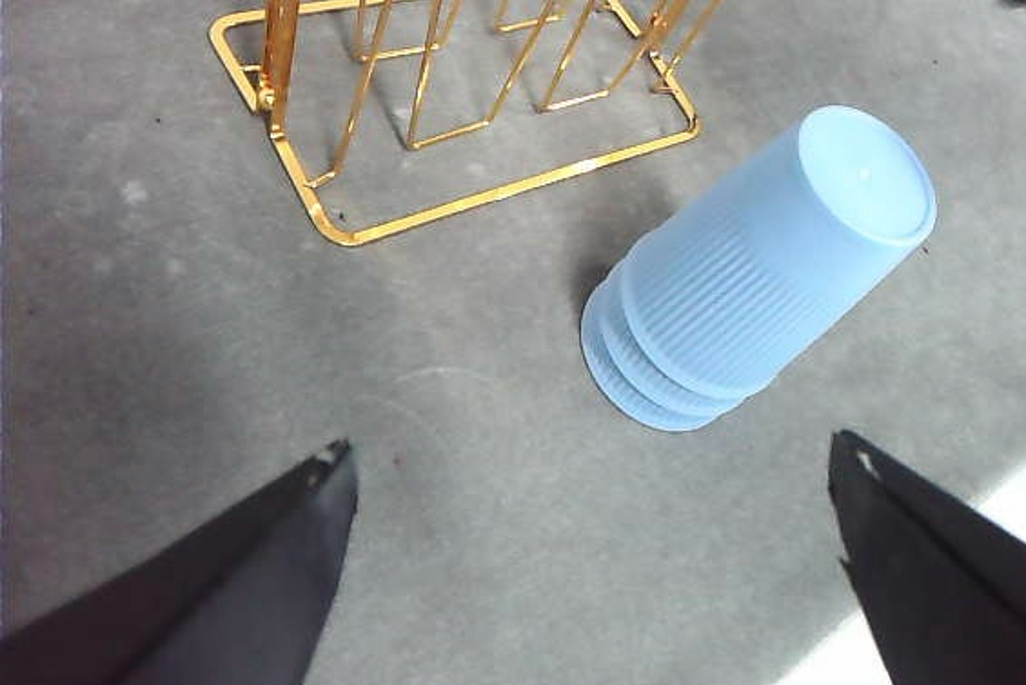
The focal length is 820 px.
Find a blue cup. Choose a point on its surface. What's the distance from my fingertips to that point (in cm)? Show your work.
Where the fingertips would meet: at (601, 461), depth ≈ 12.3 cm
Blue cup: at (729, 289), depth ≈ 29.9 cm
Forward = object depth - fingertip depth = 29.9 - 12.3 = 17.6 cm
Right of the fingertips ≈ 4.8 cm
Down from the fingertips ≈ -2.0 cm
Total distance = sqrt(forward^2 + right^2 + down^2) = sqrt(17.6^2 + 4.8^2 + (-2.0)^2) = 18.4 cm
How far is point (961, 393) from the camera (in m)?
0.460
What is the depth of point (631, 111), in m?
0.464
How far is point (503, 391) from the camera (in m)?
0.351
